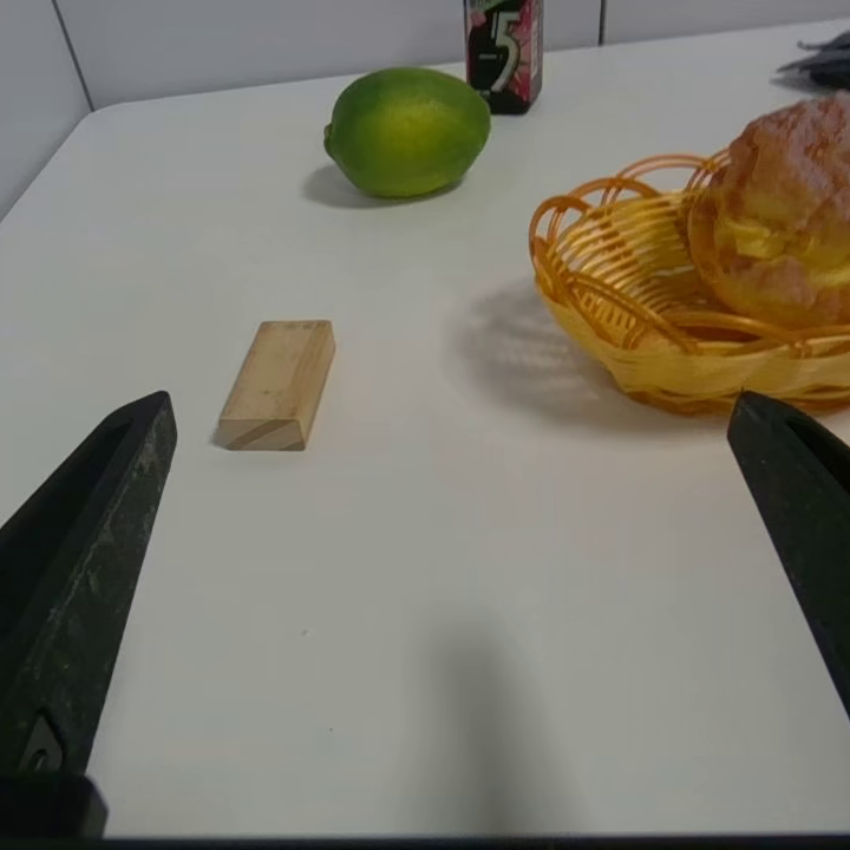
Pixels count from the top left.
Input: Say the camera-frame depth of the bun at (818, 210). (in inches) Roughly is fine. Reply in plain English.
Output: Seen from the camera, the bun at (818, 210) lies at a depth of 9 inches.
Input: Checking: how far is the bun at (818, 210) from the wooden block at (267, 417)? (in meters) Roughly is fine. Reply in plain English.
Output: The wooden block at (267, 417) lies at a distance from the bun at (818, 210) of about 0.19 meters.
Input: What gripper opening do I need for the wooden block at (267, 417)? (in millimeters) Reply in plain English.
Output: The estimated width of the wooden block at (267, 417) is 32 millimeters.
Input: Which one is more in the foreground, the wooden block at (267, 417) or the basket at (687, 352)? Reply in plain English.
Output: Weighing the wooden block at (267, 417) against the basket at (687, 352) for camera distance, the nearer is the basket.
